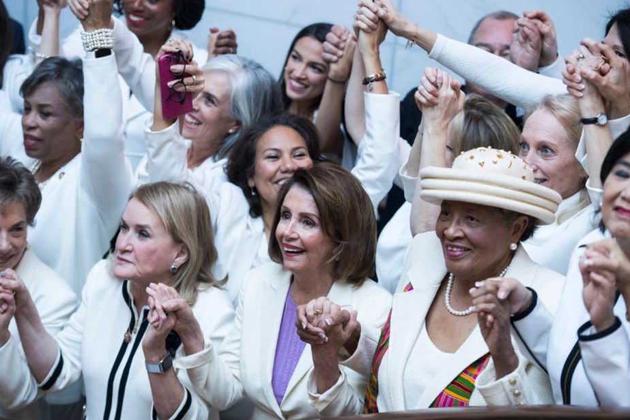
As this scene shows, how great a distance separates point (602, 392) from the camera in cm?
450

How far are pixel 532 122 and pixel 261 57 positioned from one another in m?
5.43

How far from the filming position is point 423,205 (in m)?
6.29

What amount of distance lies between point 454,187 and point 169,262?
1.58m

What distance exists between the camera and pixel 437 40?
7.10m

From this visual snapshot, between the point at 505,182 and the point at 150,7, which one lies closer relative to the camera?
the point at 505,182

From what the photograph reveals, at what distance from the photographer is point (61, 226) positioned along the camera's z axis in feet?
24.8

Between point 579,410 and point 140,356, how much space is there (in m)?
2.23

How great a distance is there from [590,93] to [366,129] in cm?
172

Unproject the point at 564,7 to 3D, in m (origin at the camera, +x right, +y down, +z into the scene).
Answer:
(1.45, -1.18, 11.25)

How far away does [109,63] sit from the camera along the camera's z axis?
6913 mm

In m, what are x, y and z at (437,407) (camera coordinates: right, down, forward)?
(0.32, 0.52, 5.11)

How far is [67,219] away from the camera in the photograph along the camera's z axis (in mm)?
7541

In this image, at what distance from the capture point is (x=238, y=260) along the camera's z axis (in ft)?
23.8

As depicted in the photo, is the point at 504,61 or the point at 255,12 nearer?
the point at 504,61

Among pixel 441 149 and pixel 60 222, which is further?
pixel 60 222

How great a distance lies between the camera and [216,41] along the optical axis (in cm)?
916

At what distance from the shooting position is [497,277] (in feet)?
16.1

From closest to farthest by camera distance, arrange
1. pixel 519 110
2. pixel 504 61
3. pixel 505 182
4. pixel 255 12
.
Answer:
pixel 505 182 < pixel 504 61 < pixel 519 110 < pixel 255 12

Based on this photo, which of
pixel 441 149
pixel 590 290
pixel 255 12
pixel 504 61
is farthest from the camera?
pixel 255 12

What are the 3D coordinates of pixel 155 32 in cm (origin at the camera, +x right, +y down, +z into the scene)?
(-76, -85, 924)

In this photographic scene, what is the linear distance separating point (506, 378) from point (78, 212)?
10.2 feet

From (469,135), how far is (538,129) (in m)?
0.36
